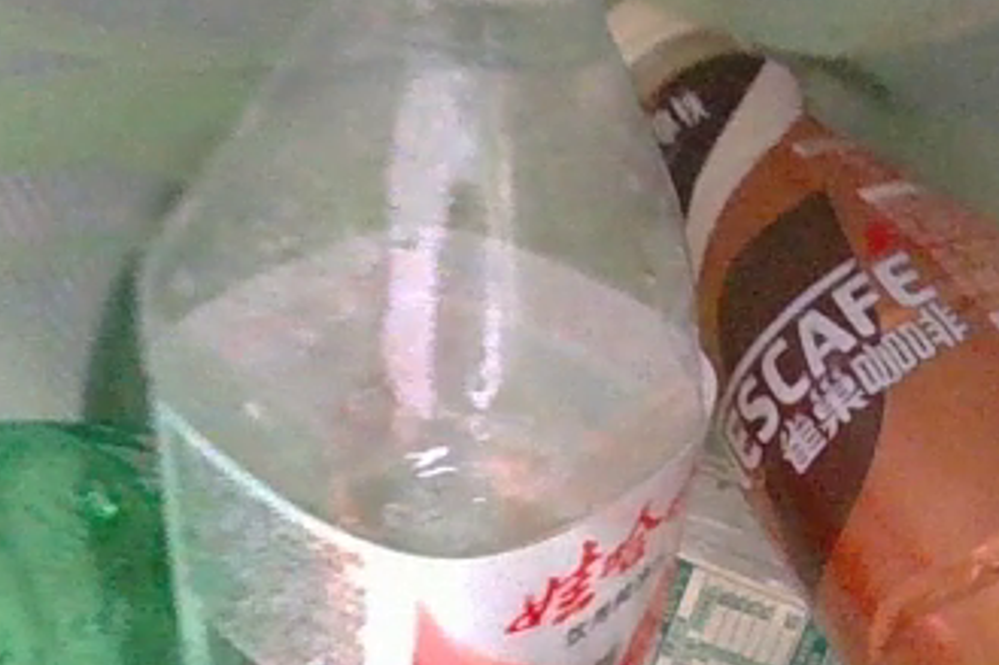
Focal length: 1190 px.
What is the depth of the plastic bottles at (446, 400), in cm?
14.1
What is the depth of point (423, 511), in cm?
12.7
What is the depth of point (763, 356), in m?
0.17
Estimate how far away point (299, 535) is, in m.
0.13
